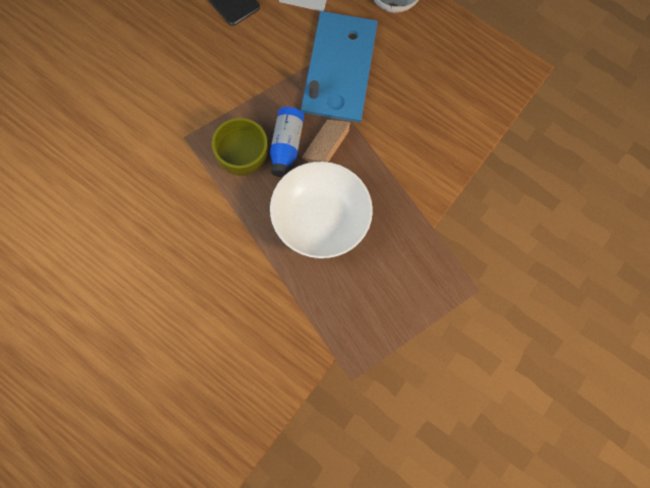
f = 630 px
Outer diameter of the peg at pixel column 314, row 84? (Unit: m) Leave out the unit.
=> 0.017
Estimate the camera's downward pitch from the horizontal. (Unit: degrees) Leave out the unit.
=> 73
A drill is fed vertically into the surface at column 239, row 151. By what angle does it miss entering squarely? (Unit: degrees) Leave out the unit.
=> 0
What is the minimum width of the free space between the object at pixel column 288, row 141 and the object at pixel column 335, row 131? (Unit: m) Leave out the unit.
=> 0.015
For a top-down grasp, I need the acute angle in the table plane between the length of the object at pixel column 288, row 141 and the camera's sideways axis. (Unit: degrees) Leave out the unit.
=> 81
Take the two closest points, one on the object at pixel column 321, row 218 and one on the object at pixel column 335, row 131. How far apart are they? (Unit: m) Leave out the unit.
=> 0.006
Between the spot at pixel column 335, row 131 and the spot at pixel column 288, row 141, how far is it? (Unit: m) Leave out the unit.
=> 0.089
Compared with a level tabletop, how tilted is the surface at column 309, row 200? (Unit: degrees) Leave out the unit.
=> 3
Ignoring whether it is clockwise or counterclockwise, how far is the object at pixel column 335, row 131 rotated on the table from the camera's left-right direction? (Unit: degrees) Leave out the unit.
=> 59
